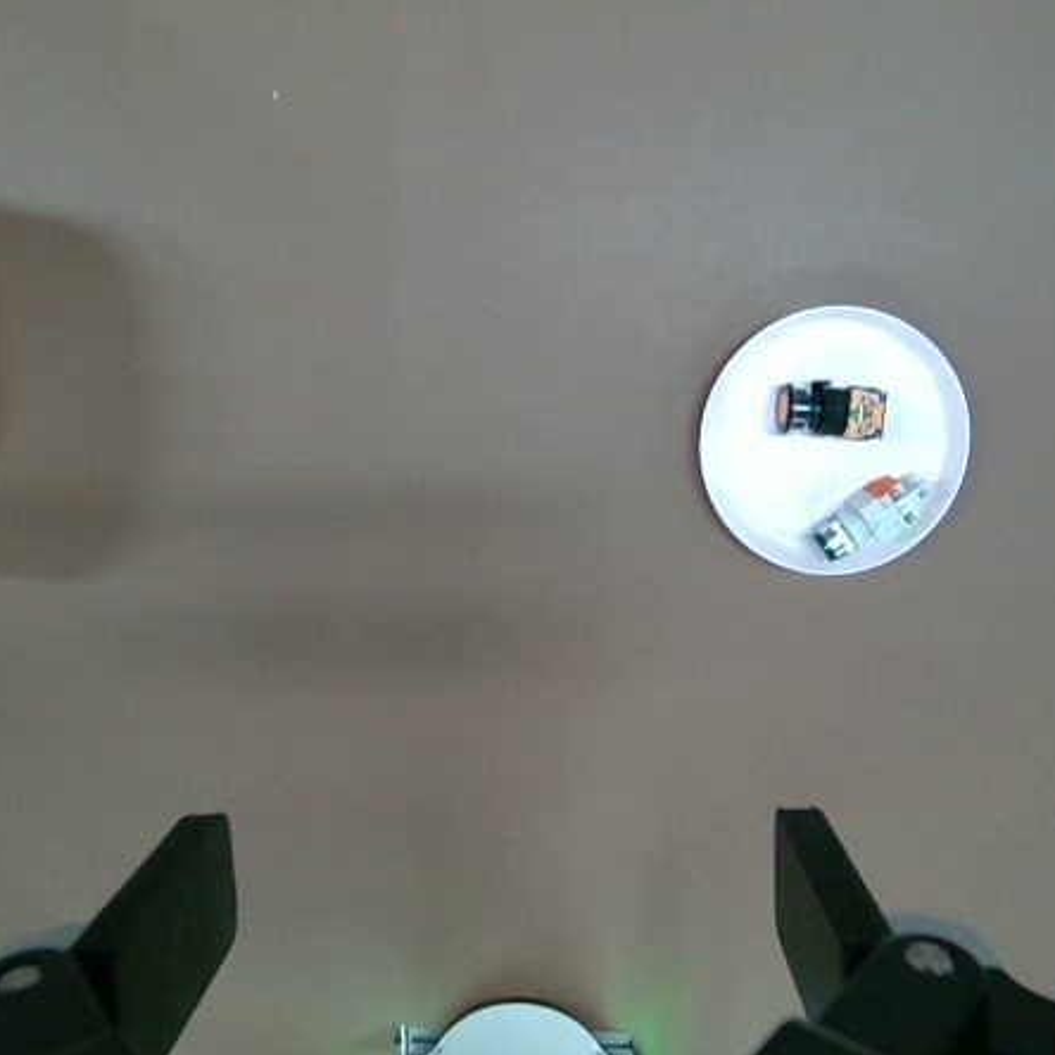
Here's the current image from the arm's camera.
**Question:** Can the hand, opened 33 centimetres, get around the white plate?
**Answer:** yes

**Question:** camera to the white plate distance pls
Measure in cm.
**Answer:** 64.4

